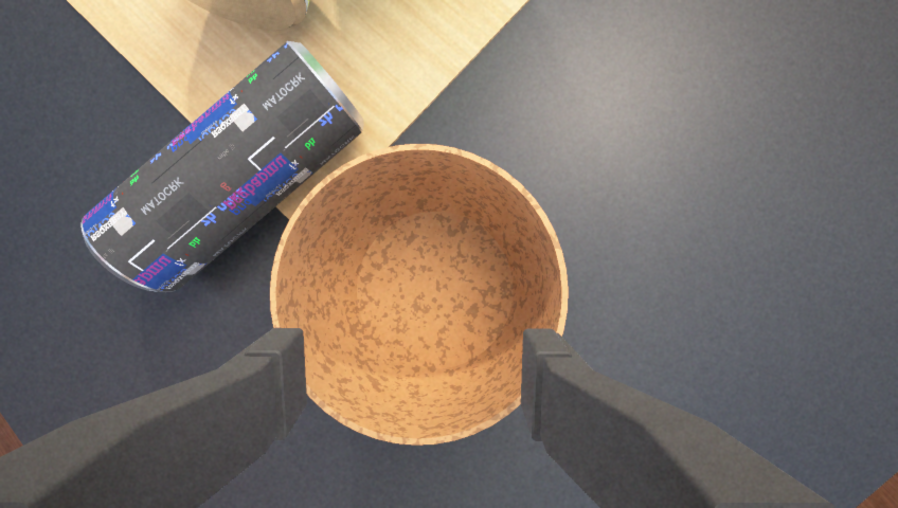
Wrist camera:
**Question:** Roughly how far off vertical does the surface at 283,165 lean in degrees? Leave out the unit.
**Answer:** 31

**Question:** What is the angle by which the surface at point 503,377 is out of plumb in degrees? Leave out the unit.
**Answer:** 10

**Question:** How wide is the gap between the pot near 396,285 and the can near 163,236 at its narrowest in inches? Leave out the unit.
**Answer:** 1

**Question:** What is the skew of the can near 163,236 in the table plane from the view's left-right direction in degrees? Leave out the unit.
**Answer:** 40

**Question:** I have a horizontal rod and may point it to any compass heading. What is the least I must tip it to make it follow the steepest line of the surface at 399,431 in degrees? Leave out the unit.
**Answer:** 89

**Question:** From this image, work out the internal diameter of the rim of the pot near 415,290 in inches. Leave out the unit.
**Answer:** 4

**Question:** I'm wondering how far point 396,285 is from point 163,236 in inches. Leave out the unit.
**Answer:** 4

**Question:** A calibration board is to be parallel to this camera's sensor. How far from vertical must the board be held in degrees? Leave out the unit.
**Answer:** 84

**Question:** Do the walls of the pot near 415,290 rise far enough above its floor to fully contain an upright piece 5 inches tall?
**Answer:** No.

